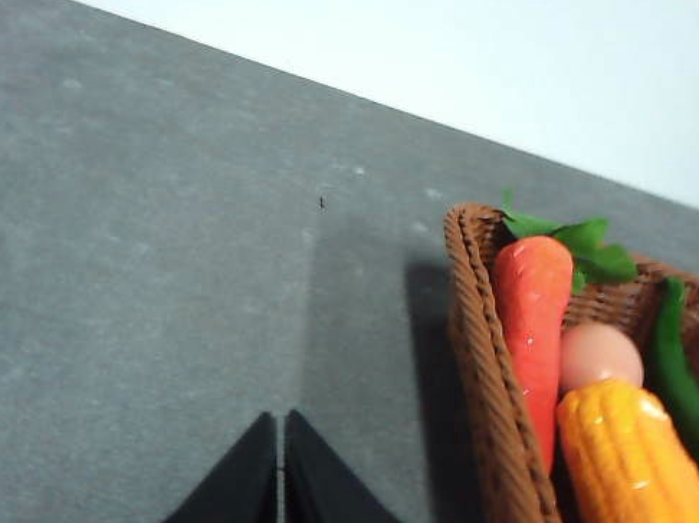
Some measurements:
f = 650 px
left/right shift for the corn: right: 13.1 centimetres
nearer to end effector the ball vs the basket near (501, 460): the basket
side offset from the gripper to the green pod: right: 21.8 centimetres
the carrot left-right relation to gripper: right
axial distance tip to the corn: 8.9 centimetres
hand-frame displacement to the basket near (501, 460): right: 7.5 centimetres, down: 6.9 centimetres, forward: 8.4 centimetres
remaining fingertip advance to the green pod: 20.2 centimetres
